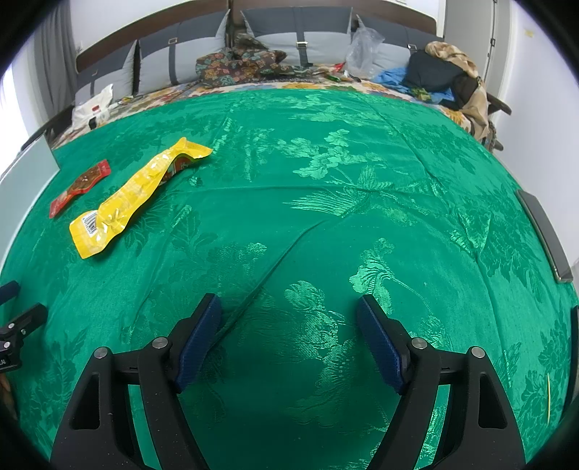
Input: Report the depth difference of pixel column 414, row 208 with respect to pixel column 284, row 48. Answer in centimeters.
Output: -61.4
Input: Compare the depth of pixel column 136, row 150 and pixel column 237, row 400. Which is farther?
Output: pixel column 136, row 150
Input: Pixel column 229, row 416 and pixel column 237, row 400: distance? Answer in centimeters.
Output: 1.0
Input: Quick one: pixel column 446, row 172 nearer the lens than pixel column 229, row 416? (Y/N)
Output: N
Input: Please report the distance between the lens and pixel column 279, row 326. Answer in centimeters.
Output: 11.0
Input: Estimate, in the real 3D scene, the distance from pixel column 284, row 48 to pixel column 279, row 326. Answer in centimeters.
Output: 116.5
